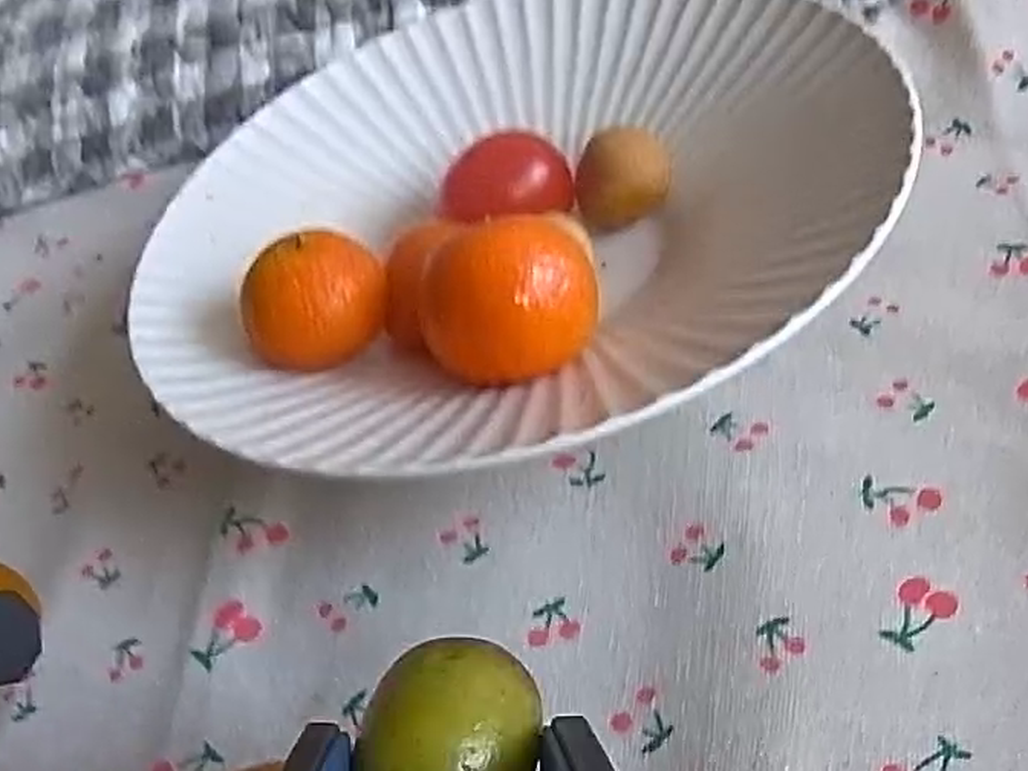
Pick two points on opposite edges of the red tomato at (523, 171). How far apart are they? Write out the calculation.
Physical span ≈ 3.4 cm
Opposite edges: (444, 181), (567, 167)
Apparent span = sqrt((567 - 444)^2 + (181 - 167)^2) = 124 px
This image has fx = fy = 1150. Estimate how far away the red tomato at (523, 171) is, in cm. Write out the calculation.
Depth = focal length * physical span / apparent span = 1150 * 3.4 / 124 = 31.5 cm
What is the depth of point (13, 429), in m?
0.359
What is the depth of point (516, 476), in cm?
27.4
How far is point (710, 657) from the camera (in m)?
0.220
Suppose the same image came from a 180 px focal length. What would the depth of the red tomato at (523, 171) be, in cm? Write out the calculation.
Depth = focal length * physical span / apparent span = 180 * 3.4 / 124 = 4.9 cm
